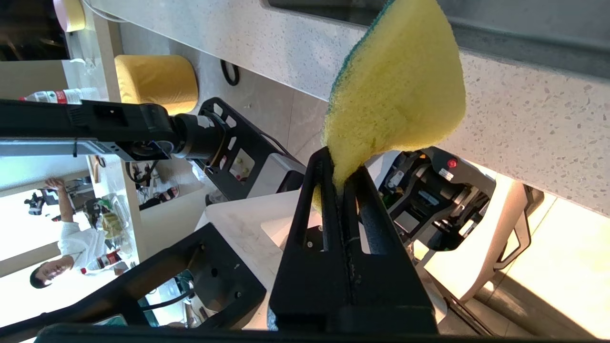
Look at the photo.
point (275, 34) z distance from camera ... 45cm
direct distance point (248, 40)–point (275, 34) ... 7cm
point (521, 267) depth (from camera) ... 112cm
